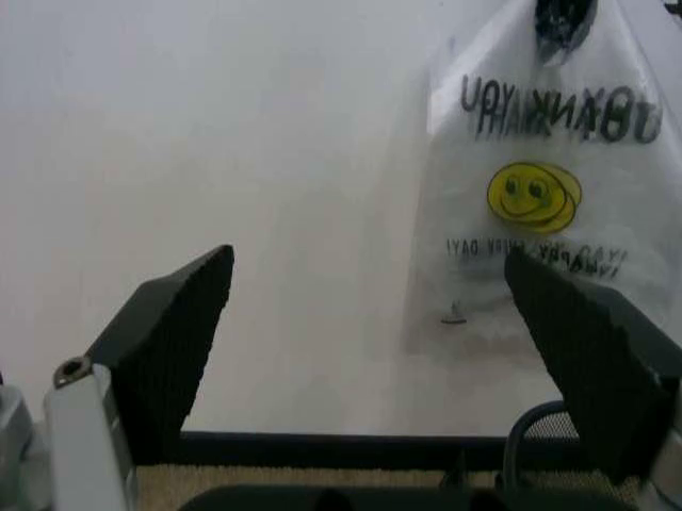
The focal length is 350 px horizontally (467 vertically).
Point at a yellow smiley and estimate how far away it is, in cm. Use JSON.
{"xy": [534, 196], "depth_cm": 46.1}
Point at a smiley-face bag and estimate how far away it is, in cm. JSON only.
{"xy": [555, 159], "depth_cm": 44.6}
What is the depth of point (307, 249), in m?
0.505
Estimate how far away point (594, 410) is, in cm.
8.4
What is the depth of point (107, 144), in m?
0.462
